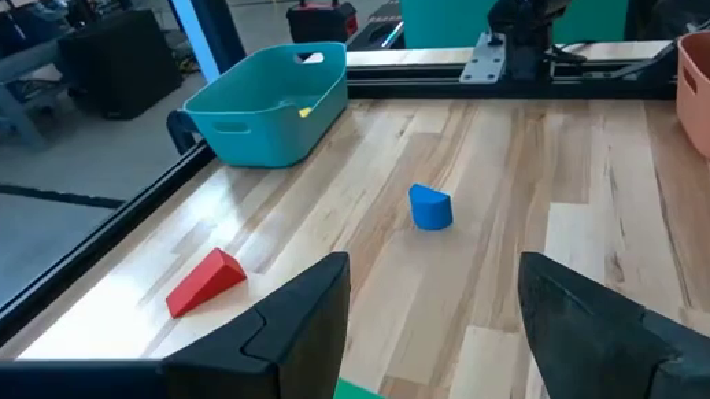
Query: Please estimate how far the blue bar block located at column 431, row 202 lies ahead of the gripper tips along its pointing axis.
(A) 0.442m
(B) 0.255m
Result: B
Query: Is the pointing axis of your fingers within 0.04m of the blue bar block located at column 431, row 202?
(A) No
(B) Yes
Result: A
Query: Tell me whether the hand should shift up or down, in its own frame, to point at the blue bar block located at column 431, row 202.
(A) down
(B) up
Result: A
